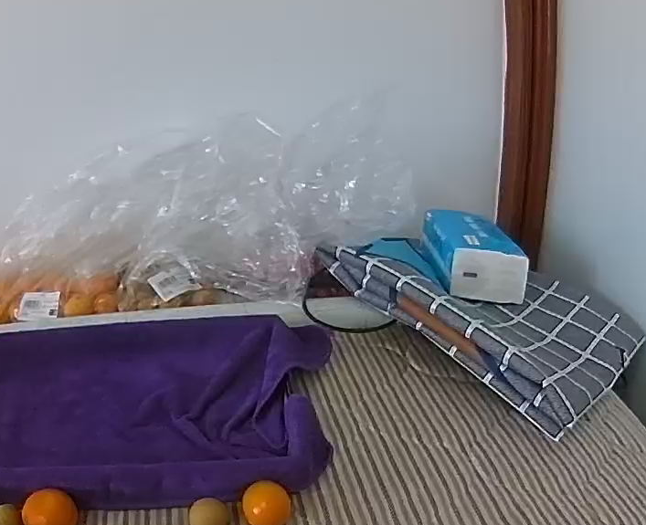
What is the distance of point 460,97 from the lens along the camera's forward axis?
2.443 ft

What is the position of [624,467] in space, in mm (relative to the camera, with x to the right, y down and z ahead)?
(269, 160, 417)

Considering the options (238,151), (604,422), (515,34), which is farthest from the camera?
(515,34)

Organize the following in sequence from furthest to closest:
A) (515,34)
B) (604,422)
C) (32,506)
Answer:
(515,34)
(604,422)
(32,506)

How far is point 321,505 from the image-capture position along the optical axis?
37.5cm

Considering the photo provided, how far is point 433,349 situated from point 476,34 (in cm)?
44.3

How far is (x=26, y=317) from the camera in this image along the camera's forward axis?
581mm

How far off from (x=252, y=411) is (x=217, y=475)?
101mm

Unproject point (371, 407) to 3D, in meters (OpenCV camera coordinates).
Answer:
(0.044, 0.125, 0.480)

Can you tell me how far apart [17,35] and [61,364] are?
1.314ft

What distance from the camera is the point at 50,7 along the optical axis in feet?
1.86

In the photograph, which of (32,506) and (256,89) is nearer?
(32,506)

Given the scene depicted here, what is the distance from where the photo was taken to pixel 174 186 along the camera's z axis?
0.65 m

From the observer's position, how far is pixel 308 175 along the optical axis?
537mm

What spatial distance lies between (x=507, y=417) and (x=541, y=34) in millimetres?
514

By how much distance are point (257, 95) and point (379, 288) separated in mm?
289

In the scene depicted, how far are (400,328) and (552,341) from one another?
166 millimetres

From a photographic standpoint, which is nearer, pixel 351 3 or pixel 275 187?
pixel 275 187

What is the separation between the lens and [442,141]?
0.76 meters

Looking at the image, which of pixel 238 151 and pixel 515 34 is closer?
pixel 238 151

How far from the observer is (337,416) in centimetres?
46.7

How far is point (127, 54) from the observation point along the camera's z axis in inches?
24.19

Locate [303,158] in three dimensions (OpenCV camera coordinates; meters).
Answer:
(-0.017, -0.102, 0.546)
